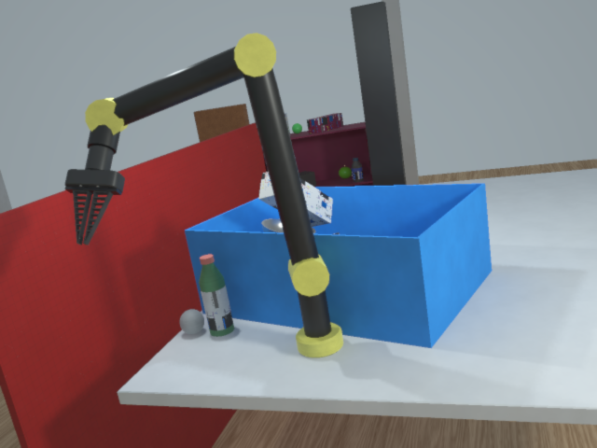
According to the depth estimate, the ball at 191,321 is 1.3 meters from the camera.
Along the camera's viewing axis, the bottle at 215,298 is 1.2 meters out.
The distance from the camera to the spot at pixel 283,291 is 1.2 meters.
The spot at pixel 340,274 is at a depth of 1.1 meters.
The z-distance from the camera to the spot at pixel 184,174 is 1.9 meters.
